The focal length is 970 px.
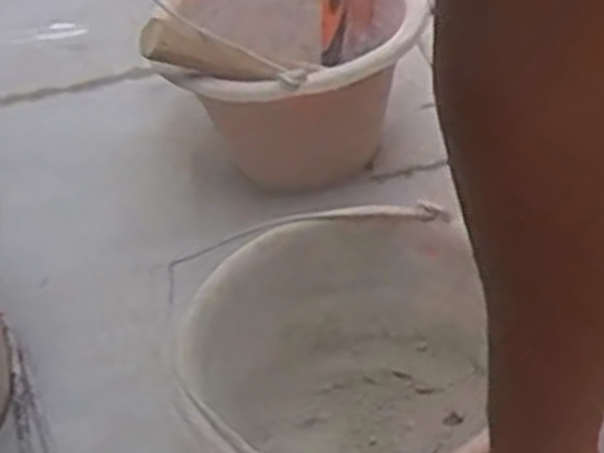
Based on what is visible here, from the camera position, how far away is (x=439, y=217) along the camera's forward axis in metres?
0.690

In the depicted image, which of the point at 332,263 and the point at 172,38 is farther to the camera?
the point at 172,38

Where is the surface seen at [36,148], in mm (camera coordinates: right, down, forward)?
(-285, -83, 1081)

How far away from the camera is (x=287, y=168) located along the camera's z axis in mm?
995

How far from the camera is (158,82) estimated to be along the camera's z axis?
1.153 metres

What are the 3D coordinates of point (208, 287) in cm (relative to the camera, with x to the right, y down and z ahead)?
(-6.5, 4.3, 68.4)

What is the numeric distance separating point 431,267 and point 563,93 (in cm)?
39.4

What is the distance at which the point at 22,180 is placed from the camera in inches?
40.88

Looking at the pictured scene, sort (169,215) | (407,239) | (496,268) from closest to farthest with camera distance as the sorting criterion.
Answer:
(496,268) → (407,239) → (169,215)

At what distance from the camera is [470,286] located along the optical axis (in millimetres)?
693

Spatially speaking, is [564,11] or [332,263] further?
[332,263]

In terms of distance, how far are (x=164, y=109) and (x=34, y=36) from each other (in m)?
0.238

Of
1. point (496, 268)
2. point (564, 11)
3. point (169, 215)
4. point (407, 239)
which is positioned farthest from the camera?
point (169, 215)

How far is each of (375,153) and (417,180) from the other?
62 millimetres

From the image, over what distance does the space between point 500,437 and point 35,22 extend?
101.3cm

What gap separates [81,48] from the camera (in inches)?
47.46

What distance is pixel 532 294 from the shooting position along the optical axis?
37.2 cm

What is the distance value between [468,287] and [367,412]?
12.7cm

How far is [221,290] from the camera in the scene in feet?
2.242

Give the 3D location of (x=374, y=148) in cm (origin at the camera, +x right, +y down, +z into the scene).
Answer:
(7.5, -7.9, 99.7)

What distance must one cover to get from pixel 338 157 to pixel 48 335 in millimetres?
332

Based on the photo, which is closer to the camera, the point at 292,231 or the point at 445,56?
the point at 445,56

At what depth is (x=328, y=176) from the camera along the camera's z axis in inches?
39.17
